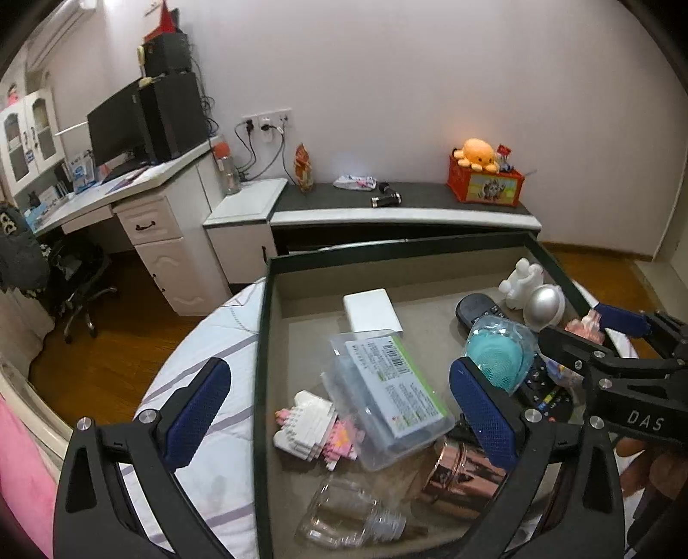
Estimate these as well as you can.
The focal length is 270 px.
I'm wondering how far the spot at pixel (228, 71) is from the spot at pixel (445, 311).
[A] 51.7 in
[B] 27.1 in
A
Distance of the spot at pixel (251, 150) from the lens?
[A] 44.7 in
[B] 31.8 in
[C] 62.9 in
A
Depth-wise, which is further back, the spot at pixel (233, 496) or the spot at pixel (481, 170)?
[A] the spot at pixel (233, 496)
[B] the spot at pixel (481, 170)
B
